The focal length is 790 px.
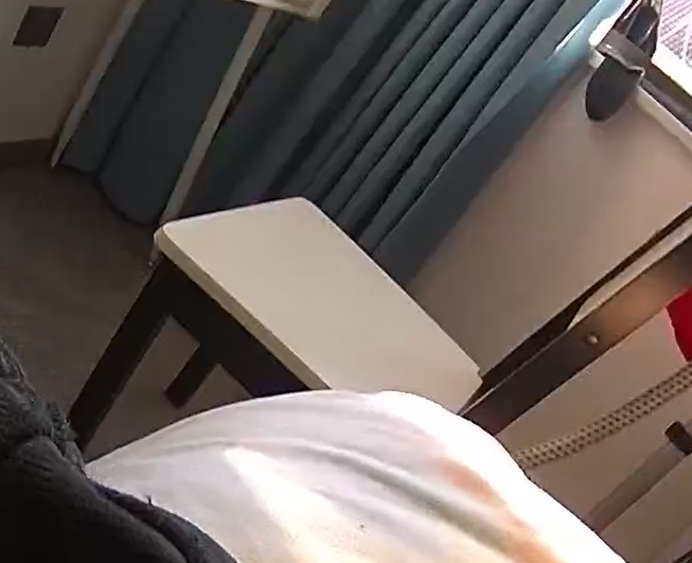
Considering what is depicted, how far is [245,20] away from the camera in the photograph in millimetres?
1544

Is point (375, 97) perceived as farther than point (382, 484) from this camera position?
Yes

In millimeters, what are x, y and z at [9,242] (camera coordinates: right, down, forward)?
(-636, -98, 1433)

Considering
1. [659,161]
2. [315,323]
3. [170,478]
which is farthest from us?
[659,161]

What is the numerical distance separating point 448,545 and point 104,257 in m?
1.373

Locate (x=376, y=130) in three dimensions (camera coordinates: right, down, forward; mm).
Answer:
(62, -297, 1541)

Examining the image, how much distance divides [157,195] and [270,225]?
0.681 meters

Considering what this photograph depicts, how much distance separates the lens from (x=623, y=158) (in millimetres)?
1460

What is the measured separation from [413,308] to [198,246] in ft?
1.195

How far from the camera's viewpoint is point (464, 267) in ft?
5.270

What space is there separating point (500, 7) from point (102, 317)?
0.927m

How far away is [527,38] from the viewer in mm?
1387

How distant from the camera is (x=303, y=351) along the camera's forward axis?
88.6cm

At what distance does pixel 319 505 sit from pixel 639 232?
130.1cm

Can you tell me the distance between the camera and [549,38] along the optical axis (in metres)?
1.367

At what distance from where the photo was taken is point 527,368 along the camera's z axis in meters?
0.768

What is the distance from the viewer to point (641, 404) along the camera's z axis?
864 mm

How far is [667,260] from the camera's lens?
697 millimetres

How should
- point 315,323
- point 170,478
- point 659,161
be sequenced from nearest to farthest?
point 170,478 < point 315,323 < point 659,161

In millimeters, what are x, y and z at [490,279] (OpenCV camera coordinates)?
(288, -10, 1591)

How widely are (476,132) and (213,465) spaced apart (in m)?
1.215

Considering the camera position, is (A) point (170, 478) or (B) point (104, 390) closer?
(A) point (170, 478)

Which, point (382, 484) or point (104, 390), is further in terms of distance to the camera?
point (104, 390)
